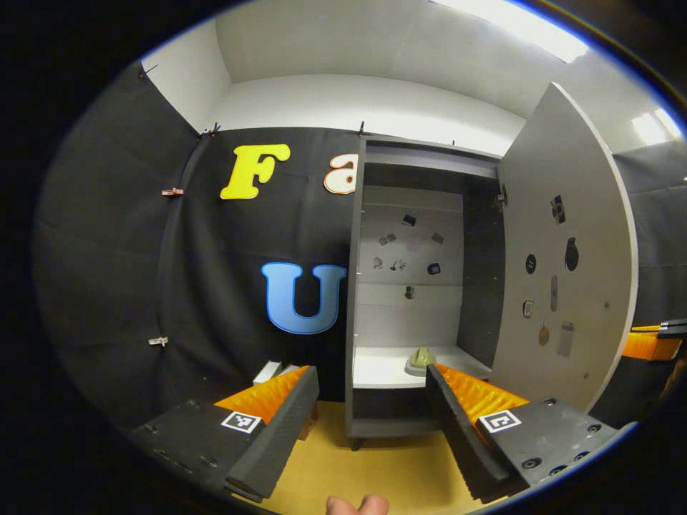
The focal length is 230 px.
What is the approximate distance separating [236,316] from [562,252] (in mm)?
1021

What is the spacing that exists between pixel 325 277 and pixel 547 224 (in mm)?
755

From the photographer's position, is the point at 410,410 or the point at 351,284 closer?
the point at 351,284

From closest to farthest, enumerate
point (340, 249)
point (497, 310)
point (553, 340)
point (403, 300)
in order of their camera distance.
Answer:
point (553, 340) < point (497, 310) < point (403, 300) < point (340, 249)

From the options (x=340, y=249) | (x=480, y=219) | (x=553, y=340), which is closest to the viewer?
(x=553, y=340)

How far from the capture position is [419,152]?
501 mm

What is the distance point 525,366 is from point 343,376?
2.356 feet

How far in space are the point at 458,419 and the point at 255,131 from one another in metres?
1.212

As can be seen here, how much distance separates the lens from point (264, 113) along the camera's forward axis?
0.951m

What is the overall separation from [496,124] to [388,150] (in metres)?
1.169

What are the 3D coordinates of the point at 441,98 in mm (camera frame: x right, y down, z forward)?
(566, -1144, 993)

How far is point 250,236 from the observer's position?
851 millimetres

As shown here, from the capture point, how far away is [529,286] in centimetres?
34.6

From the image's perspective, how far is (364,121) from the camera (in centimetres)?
97.1

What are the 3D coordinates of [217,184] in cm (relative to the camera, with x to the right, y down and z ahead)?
(-54.5, -34.9, 82.8)

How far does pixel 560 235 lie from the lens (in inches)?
10.33

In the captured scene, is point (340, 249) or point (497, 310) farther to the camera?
point (340, 249)

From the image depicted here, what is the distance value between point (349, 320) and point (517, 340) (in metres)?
0.373

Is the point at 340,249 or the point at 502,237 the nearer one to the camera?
the point at 502,237

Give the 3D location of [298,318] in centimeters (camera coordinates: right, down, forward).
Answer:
(-18.3, 27.0, 85.6)

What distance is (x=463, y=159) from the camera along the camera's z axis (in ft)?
1.622

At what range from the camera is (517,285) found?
0.395 m

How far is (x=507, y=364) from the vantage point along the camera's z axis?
0.361 meters
